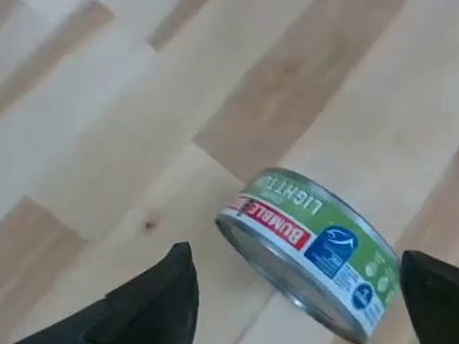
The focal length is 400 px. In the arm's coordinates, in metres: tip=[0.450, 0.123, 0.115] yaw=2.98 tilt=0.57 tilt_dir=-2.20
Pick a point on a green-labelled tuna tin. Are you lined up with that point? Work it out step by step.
Green-labelled tuna tin: at (291, 226)
Where the gripper would land: (270, 262)
Gap right in the image ≈ 0.007 m
Gap up in the image ≈ 0.013 m
Image right, in the arm's axes = (cos(yaw), sin(yaw)) = (cos(2.98), sin(2.98)) = (-0.987, 0.161)
Image up, in the arm's axes = (-sin(yaw), cos(yaw)) = (-0.161, -0.987)
Move = gap right × image right + gap up × image up = 0.007 × (-0.987, 0.161) + 0.013 × (-0.161, -0.987) = (-0.009, -0.012) m
New position = tip + move = (0.450, 0.123) + (-0.009, -0.012) = (0.441, 0.111) m
Length of the move = √((-0.009)² + (-0.012)²) = 0.015 m
Lined up (within 0.02 m)? 0.015 < 0.02, so yes
